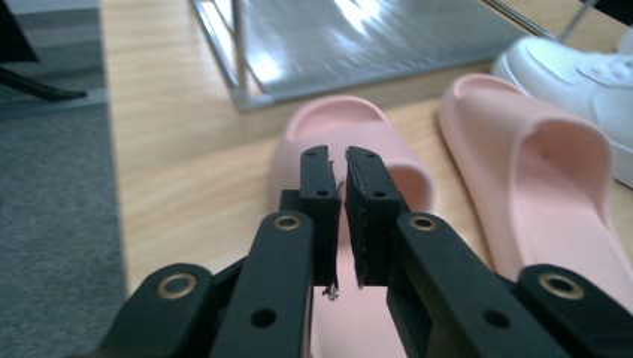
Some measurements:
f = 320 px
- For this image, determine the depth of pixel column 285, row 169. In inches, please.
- 9.1 in.
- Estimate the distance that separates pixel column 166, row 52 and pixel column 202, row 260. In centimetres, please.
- 25.6 cm.
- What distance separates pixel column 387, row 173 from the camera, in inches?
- 3.7 in.
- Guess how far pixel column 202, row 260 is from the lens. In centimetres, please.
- 22.1 cm.
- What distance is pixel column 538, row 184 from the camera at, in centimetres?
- 27.4 cm.
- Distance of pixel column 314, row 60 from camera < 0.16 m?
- No.
